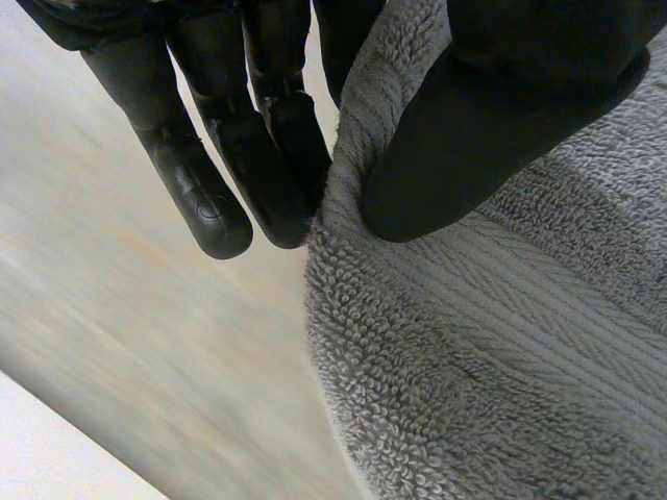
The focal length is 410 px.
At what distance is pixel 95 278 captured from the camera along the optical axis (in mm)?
537

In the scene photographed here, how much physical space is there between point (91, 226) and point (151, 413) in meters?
0.258

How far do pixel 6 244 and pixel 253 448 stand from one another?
428mm

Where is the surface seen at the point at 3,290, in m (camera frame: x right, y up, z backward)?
(-0.443, -0.049, -0.542)

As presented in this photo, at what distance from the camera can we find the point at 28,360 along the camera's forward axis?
1.755ft

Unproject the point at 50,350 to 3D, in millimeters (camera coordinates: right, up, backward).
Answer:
(-375, -128, -535)

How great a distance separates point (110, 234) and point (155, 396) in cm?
21.9

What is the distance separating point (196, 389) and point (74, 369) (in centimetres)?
16.7

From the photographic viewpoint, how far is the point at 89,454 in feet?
1.709

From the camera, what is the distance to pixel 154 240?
530 mm

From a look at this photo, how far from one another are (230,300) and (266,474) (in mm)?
217

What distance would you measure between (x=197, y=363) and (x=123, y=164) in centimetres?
28.1

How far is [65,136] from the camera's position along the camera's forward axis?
0.551 meters

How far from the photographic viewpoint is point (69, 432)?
1.722 ft

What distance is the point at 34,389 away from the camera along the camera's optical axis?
1.741ft

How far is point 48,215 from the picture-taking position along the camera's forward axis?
547 millimetres

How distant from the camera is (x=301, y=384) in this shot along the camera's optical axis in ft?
1.652

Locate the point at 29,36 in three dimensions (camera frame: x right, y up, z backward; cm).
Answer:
(-42.3, 30.1, -56.4)
